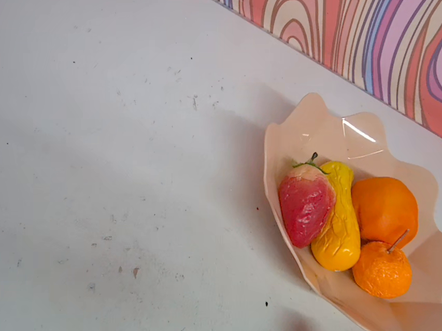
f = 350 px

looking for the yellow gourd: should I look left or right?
right

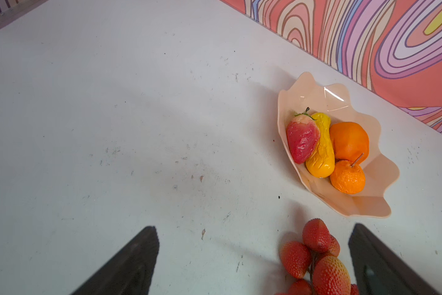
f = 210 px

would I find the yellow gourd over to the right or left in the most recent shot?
right

